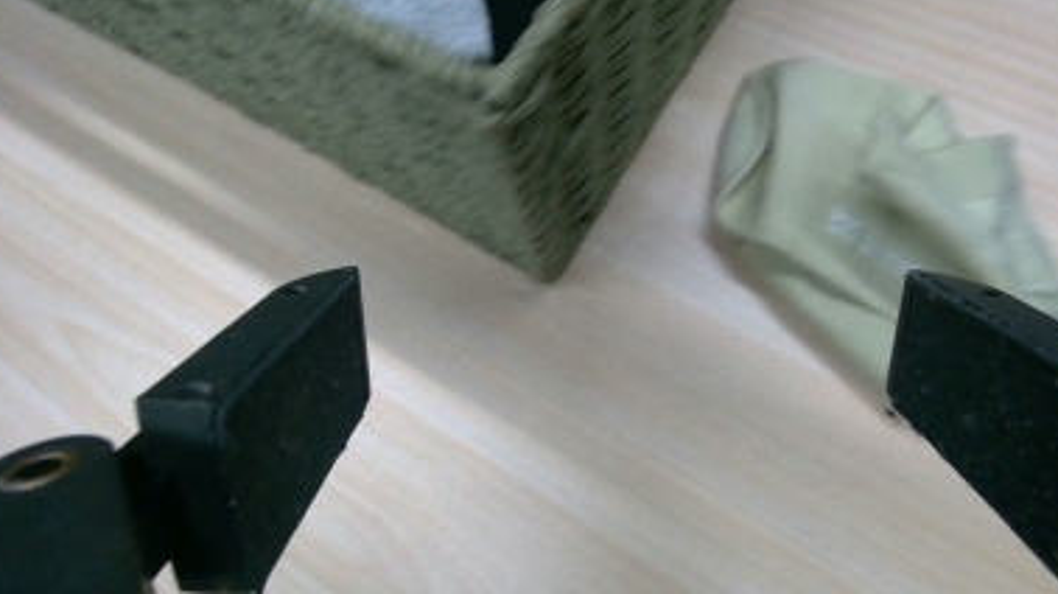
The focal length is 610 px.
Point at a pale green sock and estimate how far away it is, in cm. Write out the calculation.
Position in the image: (877, 222)
Edge pixels: (733, 268), (1013, 154)
Span in pixels = √((1013 − 733)² + (268 − 154)²) = 302 px
Real span ≈ 9.8 cm
Depth = focal length × real span / span in pixels = 610 × 9.8 / 302 = 19.8 cm
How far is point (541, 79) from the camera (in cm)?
11.9
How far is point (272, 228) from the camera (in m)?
0.24
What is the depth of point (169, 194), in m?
0.25
